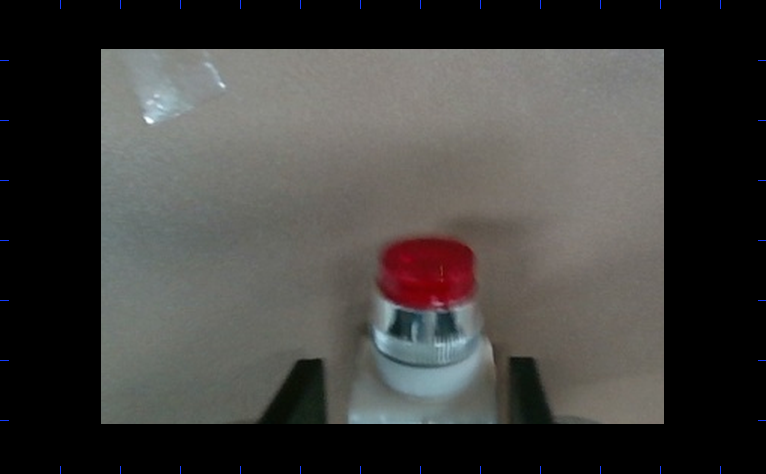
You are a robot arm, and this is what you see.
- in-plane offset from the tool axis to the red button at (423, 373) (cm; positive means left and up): [-0.3, 1.5]
